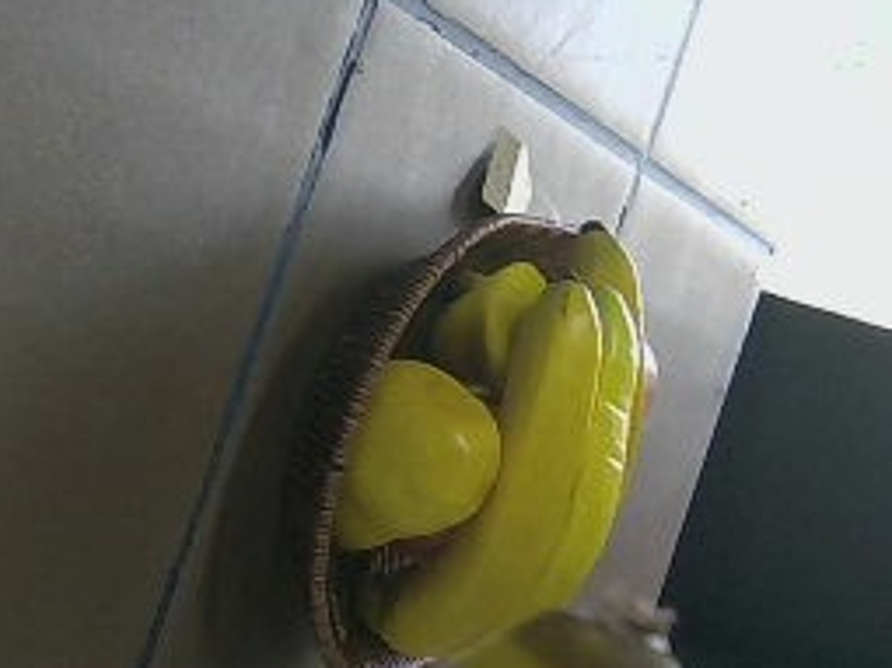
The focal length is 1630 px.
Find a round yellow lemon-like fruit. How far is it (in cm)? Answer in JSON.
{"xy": [425, 449], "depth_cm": 66.8}
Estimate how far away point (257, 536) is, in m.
0.711
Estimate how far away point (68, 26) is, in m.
0.511
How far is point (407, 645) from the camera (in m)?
0.730
